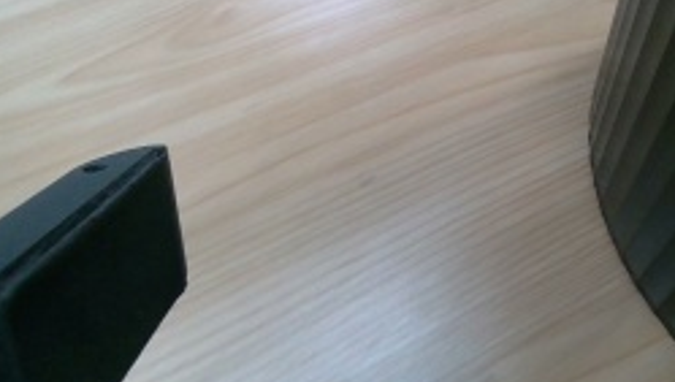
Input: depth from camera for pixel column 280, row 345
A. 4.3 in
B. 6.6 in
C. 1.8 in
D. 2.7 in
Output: B.
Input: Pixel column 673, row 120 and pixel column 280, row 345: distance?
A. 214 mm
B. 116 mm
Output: B.
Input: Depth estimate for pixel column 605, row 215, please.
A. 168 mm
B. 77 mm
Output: A.
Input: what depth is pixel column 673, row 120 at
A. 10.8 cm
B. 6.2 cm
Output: A.
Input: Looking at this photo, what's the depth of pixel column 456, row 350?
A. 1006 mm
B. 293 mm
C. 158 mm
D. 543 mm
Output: C.
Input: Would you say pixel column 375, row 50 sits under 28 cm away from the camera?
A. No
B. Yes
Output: B.
